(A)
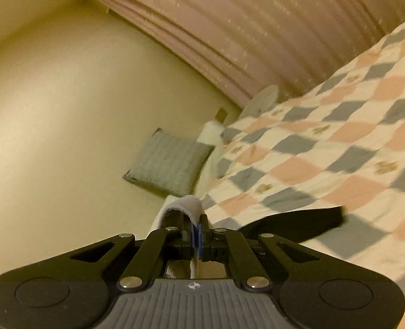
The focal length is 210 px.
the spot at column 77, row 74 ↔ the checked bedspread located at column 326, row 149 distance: 159 cm.
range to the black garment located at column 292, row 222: 59 cm.
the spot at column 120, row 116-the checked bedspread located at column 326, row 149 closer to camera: The checked bedspread located at column 326, row 149.
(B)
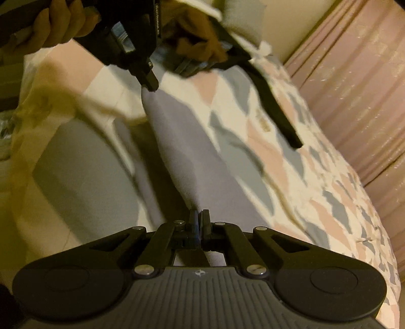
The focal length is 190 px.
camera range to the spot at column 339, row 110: 138 cm.
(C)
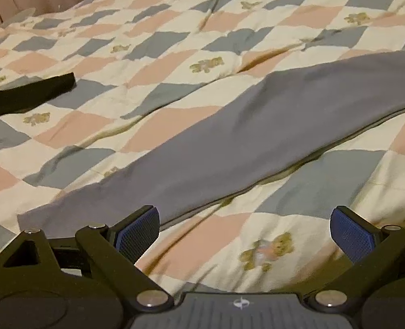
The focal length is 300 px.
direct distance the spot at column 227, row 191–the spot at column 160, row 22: 68 cm.
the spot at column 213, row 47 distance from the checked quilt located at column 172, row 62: 11 cm.
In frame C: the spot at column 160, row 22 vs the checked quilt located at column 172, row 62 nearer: The checked quilt located at column 172, row 62.
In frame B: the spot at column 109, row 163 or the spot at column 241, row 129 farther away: The spot at column 241, row 129.
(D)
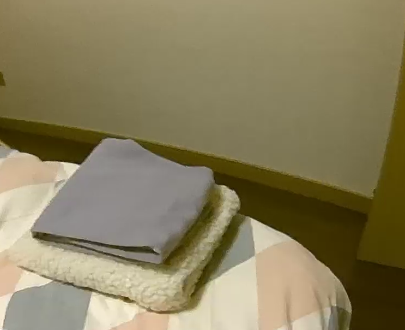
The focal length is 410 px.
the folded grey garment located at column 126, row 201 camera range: 55 cm.
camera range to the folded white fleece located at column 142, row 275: 50 cm.
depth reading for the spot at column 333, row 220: 150 cm.
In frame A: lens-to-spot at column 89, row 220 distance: 102 cm.
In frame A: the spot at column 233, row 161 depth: 109 cm.
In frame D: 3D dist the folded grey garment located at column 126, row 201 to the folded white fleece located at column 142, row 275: 11 cm.
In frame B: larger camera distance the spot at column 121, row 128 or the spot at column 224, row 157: The spot at column 224, row 157.
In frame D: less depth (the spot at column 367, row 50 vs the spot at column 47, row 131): The spot at column 367, row 50.
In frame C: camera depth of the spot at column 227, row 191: 48 cm.
